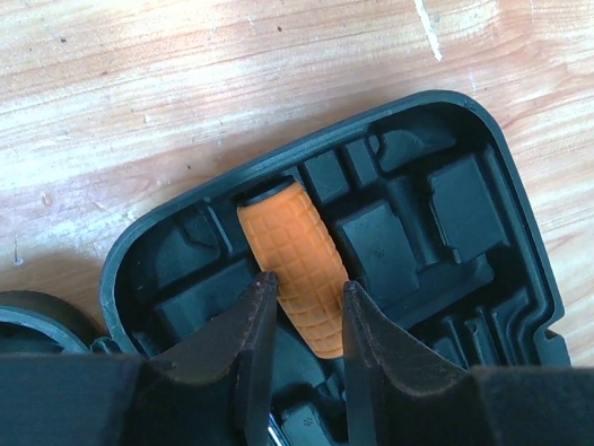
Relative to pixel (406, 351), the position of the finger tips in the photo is higher.
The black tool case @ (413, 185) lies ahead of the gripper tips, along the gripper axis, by 0.037 m.
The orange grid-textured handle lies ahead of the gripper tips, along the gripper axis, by 0.009 m.
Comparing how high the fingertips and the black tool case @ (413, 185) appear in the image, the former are lower.
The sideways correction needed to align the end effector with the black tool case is 0.037 m right.
